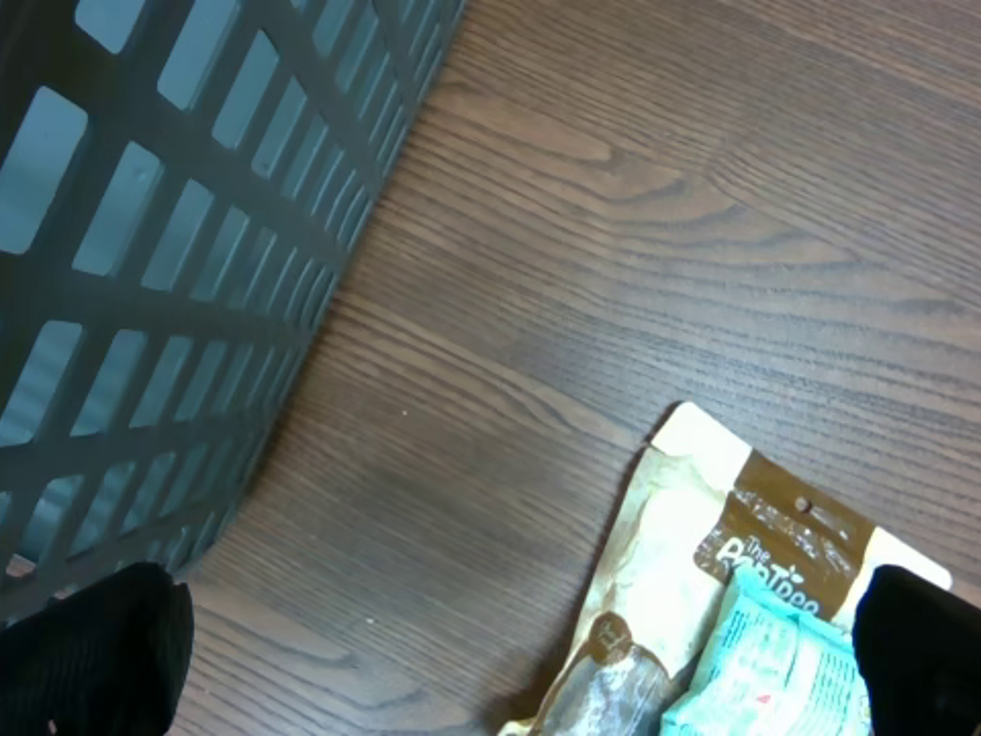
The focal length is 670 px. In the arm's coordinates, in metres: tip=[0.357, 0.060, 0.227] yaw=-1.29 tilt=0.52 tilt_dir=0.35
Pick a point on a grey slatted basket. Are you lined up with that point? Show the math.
Grey slatted basket: pixel (99, 197)
Where the gripper would land: (518, 467)
Gap right in the picture ≈ -0.076 m
Gap up in the picture ≈ 0.068 m
Picture right, in the arm's axes = (cos(yaw), sin(yaw)) = (cos(-1.29), sin(-1.29)) = (0.277, -0.961)
Picture up, in the arm's axes = (-sin(yaw), cos(yaw)) = (0.961, 0.277)
Move = gap right * picture right + gap up * picture up = -0.076 * (0.277, -0.961) + 0.068 * (0.961, 0.277) = (0.044, 0.092) m
Goal = tip + move = (0.357, 0.060) + (0.044, 0.092) = (0.401, 0.152) m
Length of the move = sqrt(0.044^2 + 0.092^2) = 0.102 m
Lined up (within 0.02 m)? 0.102 >= 0.02, so no
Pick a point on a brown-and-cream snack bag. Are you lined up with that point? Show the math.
Brown-and-cream snack bag: pixel (722, 512)
Where the gripper would land: (518, 467)
Gap right in the picture ≈ 0.096 m
Gap up in the picture ≈ -0.018 m
Picture right, in the arm's axes = (cos(yaw), sin(yaw)) = (cos(-1.29), sin(-1.29)) = (0.277, -0.961)
Picture up, in the arm's axes = (-sin(yaw), cos(yaw)) = (0.961, 0.277)
Move = gap right * picture right + gap up * picture up = 0.096 * (0.277, -0.961) + (-0.018) * (0.961, 0.277) = (0.009, -0.097) m
Goal = tip + move = (0.357, 0.060) + (0.009, -0.097) = (0.366, -0.037) m
Length of the move = sqrt(0.009^2 + (-0.097)^2) = 0.097 m
Lined up (within 0.02 m)? 0.097 >= 0.02, so no
